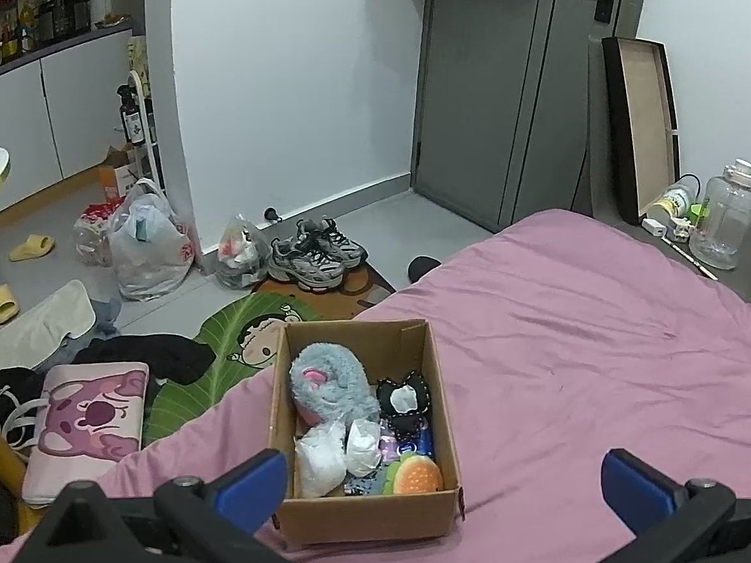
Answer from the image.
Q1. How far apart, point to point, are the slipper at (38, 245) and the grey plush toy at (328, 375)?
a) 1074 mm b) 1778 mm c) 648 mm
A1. b

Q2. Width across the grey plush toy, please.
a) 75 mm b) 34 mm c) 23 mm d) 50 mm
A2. a

